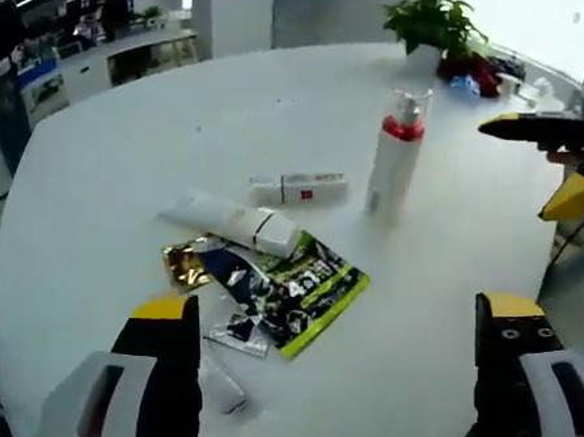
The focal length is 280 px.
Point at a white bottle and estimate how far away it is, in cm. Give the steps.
Location: (400, 138)
Edge pixels: (377, 148), (417, 156)
Span in the image = sqrt((417 - 377)**2 + (156 - 148)**2) = 41 px
Real span ~ 4.2 cm
Distance from the camera = focal length * real span / span in the image = 280 * 4.2 / 41 = 28.7 cm
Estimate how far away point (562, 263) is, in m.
0.271
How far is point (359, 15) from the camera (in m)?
2.474
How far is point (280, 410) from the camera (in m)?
0.157
